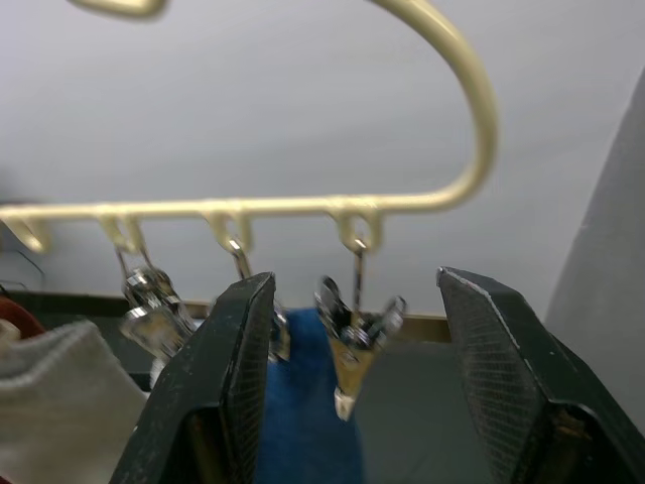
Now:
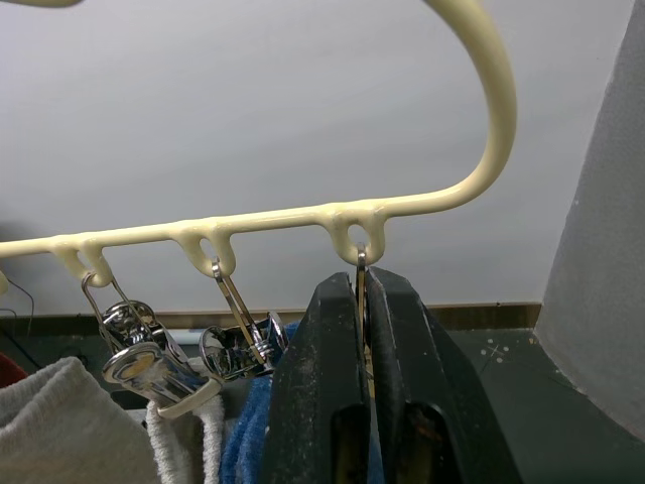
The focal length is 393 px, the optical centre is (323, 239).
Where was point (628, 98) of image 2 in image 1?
[644, 127]
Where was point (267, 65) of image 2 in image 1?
[293, 66]
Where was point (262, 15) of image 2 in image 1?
[292, 18]
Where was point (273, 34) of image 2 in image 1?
[301, 38]
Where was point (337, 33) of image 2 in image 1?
[363, 41]
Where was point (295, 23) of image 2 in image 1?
[324, 29]
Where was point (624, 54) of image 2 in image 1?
[643, 84]
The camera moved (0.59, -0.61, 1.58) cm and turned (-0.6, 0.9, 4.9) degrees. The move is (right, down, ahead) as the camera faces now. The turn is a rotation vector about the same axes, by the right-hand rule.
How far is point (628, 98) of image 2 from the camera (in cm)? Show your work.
Same point in image 1: (644, 127)
Lens distortion: small
With the camera's turn undone = (644, 127) rotated by (0.6, -0.9, -4.9) degrees = (624, 97)
Disparity in x = 624 - 628 = -4 px, too small to triangulate
Depth ≈ 63.4 cm
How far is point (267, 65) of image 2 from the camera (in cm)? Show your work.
Same point in image 1: (293, 66)
Lens distortion: small
With the camera's turn undone = (293, 66) rotated by (0.6, -0.9, -4.9) degrees = (272, 64)
Disparity in x = 272 - 267 = 5 px, too small to triangulate
Depth ≈ 70.8 cm
